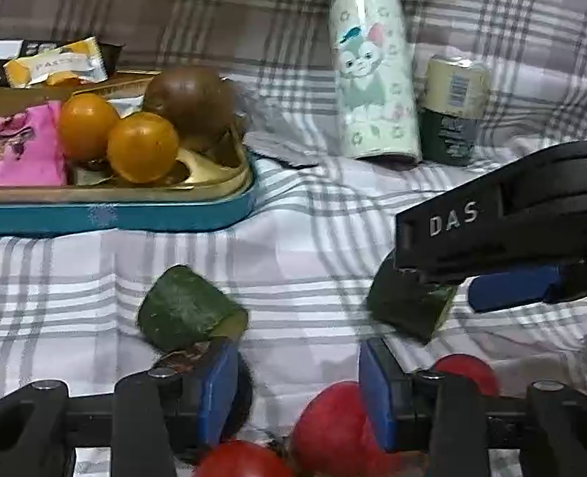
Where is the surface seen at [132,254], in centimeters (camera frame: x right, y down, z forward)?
(-8.2, 0.8, 25.9)

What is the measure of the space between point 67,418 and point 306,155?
299 mm

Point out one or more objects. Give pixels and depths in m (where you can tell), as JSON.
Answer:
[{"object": "brown fruit", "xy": [190, 108], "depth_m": 0.310}, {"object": "dark avocado-like fruit", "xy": [238, 398]}, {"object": "small tomato", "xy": [244, 471], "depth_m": 0.151}]

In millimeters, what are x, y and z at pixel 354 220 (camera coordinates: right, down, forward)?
(37, -11, 319)

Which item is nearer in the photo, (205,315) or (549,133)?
(205,315)

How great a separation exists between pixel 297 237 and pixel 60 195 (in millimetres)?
134

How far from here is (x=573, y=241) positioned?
5.24 inches

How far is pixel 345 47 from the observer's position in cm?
40.7

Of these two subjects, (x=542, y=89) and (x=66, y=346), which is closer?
(x=66, y=346)

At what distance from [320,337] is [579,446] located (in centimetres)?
17.9

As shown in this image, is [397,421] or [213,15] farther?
[213,15]

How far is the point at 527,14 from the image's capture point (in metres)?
0.419

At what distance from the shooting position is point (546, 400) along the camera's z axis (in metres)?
0.088

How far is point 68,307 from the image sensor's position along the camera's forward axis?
0.226 meters

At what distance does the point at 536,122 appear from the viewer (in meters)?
0.472

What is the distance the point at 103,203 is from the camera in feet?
0.861

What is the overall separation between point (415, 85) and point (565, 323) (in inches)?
10.32

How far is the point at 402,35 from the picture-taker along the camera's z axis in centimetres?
41.1
